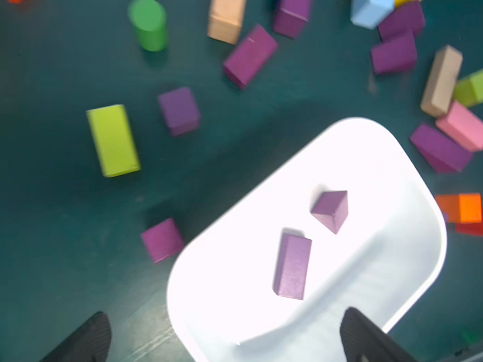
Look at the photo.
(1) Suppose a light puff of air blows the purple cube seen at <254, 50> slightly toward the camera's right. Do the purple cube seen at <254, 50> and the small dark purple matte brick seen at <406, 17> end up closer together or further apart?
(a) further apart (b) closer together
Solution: (b)
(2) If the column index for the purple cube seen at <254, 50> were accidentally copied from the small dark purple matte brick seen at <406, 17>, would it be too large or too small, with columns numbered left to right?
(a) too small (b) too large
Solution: (b)
